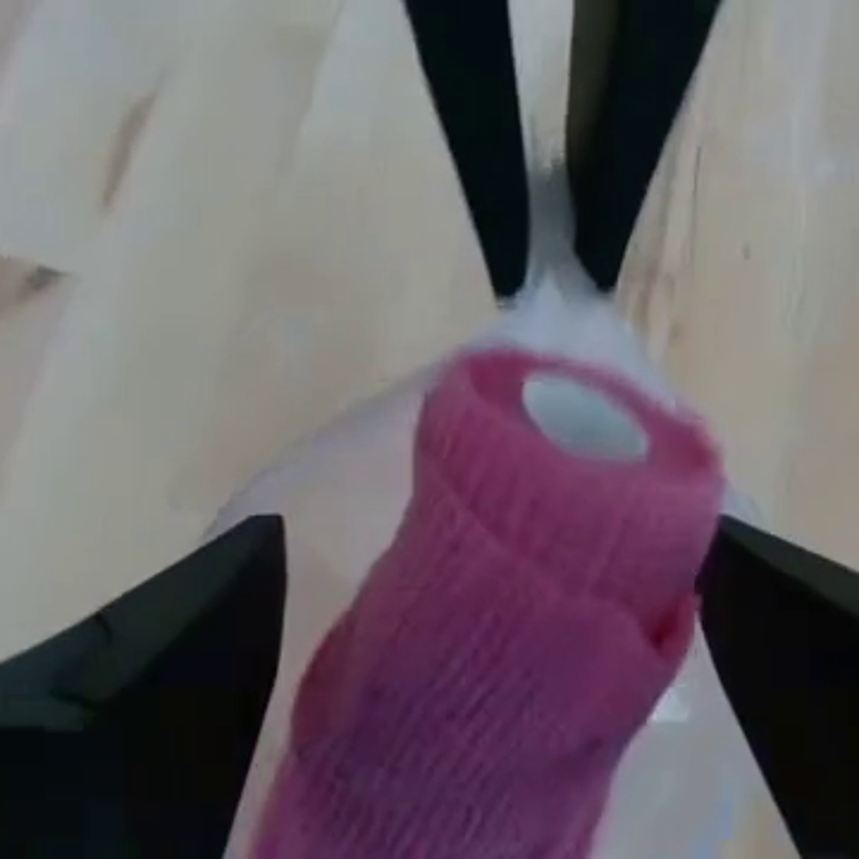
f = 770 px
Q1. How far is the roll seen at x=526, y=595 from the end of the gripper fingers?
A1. Roughly 1.0 inches

